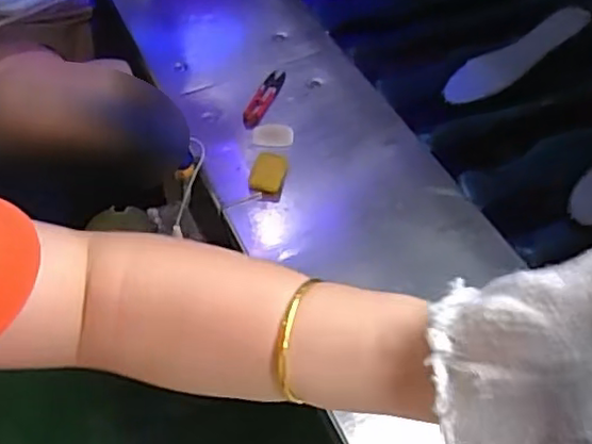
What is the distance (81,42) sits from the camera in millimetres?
1083

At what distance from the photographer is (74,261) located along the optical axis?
12.83 inches

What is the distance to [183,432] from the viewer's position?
3.944ft

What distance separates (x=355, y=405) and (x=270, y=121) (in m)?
0.513

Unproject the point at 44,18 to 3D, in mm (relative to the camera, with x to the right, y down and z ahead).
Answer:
(-396, -320, 1032)

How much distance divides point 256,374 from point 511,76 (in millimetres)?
670

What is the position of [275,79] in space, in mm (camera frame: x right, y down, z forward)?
(-26, -181, 842)

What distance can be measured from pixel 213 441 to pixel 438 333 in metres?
0.991

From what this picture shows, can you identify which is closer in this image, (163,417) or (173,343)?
(173,343)

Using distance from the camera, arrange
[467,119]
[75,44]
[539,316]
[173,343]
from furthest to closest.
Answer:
[75,44] → [467,119] → [173,343] → [539,316]

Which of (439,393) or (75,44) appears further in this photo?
(75,44)

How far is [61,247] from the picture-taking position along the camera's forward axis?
0.333m

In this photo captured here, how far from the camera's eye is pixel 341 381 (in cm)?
31.3

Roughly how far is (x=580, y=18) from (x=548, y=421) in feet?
2.380

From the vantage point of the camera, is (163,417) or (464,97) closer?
(464,97)

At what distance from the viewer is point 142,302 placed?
1.065 ft

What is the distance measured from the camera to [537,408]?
0.271 meters

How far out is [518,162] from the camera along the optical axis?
2.531 feet

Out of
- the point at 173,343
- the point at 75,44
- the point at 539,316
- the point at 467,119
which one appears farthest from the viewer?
the point at 75,44

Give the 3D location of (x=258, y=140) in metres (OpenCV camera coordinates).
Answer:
(-0.044, -0.095, 0.769)

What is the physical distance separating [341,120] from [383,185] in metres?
0.107

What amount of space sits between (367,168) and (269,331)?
1.469 ft

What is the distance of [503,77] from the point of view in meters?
0.870
